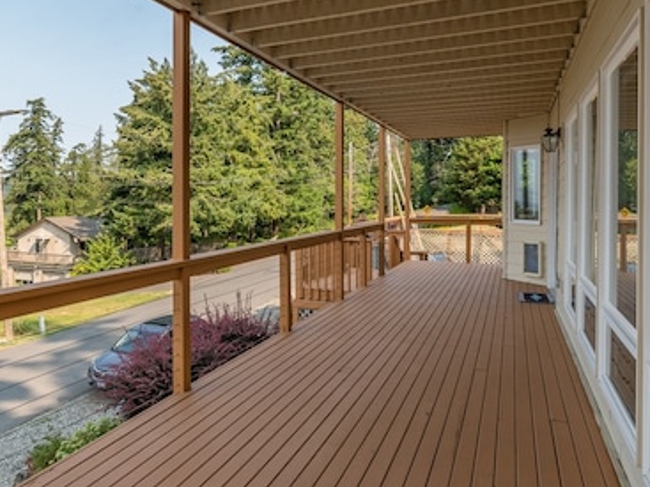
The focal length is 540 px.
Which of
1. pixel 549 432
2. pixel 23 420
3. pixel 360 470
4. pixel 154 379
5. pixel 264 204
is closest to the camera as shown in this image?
pixel 360 470

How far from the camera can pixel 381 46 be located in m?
5.04

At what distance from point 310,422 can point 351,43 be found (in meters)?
3.34

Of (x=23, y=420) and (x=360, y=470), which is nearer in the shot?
(x=360, y=470)

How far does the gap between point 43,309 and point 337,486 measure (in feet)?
5.24

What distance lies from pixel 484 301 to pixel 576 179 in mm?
2699

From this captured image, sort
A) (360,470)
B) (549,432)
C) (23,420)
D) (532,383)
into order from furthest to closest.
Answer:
1. (23,420)
2. (532,383)
3. (549,432)
4. (360,470)

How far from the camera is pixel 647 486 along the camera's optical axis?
2.25 meters

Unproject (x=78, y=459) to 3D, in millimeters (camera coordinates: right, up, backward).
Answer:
(-1260, -1102, -2654)

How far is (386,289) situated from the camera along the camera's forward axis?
8.18 m

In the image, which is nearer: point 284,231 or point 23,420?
point 23,420

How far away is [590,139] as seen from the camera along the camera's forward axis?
4078mm

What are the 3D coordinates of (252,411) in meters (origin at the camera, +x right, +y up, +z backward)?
(-0.47, -1.05, -3.37)

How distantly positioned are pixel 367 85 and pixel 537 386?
161 inches

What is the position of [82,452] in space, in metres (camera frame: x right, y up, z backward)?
(-1.28, -1.10, -2.74)

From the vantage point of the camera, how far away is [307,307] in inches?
284

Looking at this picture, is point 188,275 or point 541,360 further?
point 541,360

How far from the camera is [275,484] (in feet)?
8.16

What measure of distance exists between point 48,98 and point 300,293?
28.2 metres

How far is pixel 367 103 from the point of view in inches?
305

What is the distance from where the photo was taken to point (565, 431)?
317 centimetres

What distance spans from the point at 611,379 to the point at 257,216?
74.3 feet

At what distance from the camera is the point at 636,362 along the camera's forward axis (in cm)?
247
